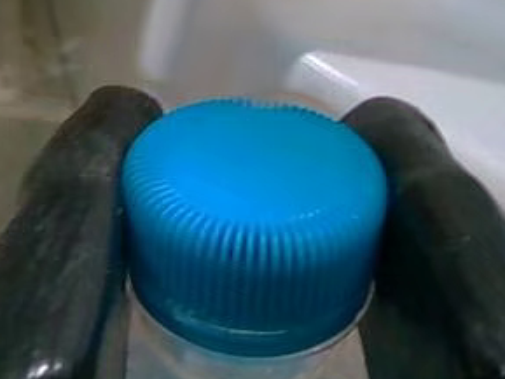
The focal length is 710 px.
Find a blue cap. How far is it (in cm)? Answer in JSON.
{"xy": [254, 199], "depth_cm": 7.3}
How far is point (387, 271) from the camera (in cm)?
7.8
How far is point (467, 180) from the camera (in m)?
0.08
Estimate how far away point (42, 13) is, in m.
0.40
